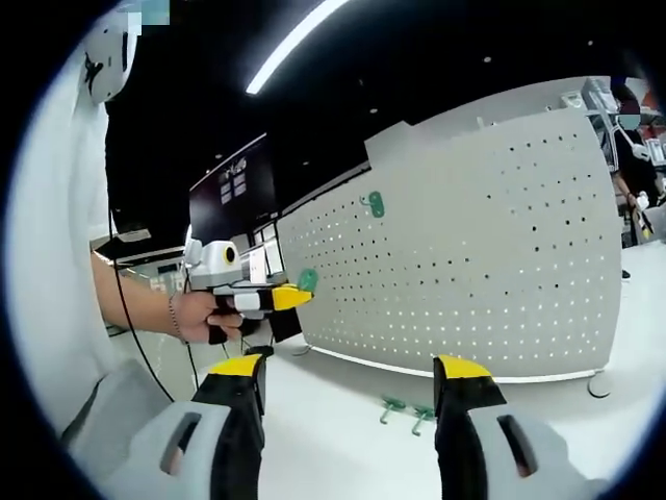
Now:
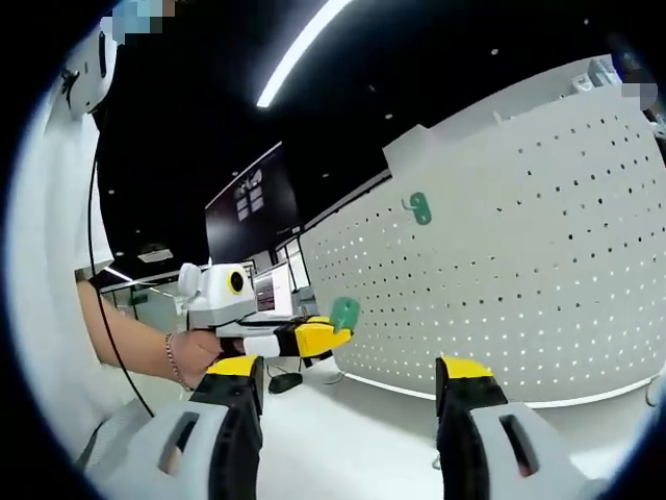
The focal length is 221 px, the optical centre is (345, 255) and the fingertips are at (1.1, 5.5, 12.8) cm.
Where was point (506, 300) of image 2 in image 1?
[459, 281]
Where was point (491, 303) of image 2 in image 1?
[446, 283]
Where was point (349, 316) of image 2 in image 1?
[310, 282]
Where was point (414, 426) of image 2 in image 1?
[373, 391]
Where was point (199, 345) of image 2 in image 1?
[198, 302]
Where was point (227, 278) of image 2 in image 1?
[223, 251]
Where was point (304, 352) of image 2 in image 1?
[277, 306]
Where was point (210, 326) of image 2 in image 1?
[209, 287]
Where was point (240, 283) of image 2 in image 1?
[232, 256]
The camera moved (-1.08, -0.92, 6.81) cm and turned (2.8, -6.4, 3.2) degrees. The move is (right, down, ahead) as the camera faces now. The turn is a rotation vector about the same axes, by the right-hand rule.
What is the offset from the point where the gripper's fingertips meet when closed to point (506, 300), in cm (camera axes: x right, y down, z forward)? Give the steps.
In image 1: (459, 281)
Lens distortion: too large to triangulate
Depth by eye ≈ 20.8 cm
Right of the camera ≈ 19.2 cm
Down from the camera ≈ 5.3 cm
Offset = (right, down, depth) - fingertips = (19.2, 5.3, 20.8) - (1.1, 5.5, 12.8) = (18.1, -0.2, 8.0) cm
Between the fingers? no
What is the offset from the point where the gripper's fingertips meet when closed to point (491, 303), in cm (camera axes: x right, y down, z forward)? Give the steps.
In image 1: (446, 283)
Lens distortion: too large to triangulate
Depth by eye ≈ 22.4 cm
Right of the camera ≈ 18.0 cm
Down from the camera ≈ 5.9 cm
Offset = (right, down, depth) - fingertips = (18.0, 5.9, 22.4) - (1.1, 5.5, 12.8) = (16.9, 0.4, 9.6) cm
Between the fingers? no
